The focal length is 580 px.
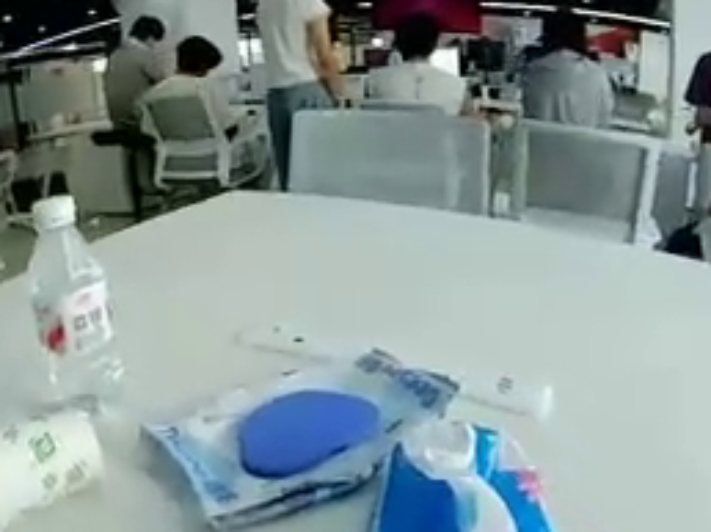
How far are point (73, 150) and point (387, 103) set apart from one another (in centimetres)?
333.7

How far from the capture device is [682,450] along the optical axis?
1.344 ft

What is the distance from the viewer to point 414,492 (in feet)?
0.999

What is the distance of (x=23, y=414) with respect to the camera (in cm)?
43.5

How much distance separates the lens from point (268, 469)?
363mm

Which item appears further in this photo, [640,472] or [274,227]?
[274,227]

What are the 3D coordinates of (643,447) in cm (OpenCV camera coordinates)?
(23.6, 12.8, 41.2)

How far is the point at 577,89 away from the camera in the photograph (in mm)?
2057

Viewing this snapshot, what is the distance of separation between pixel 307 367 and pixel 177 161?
2795 mm

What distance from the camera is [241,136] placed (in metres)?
3.188

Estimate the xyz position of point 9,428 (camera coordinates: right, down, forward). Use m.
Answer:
(-0.222, 0.099, 0.318)

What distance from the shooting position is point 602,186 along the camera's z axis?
5.480 ft

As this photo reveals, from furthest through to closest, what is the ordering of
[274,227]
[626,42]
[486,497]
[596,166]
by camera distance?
[626,42]
[596,166]
[274,227]
[486,497]

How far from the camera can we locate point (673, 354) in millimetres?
572

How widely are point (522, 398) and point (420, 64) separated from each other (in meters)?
2.166

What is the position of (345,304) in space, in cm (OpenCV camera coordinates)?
(-1.1, 4.3, 65.6)

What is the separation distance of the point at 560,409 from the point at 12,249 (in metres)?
4.307

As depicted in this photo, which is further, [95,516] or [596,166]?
[596,166]

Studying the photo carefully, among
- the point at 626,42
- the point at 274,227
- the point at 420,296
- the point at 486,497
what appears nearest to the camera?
the point at 486,497

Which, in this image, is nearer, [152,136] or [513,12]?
[152,136]

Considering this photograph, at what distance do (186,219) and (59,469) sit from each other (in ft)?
2.569

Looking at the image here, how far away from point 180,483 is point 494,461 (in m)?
0.211

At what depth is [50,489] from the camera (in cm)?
31.1
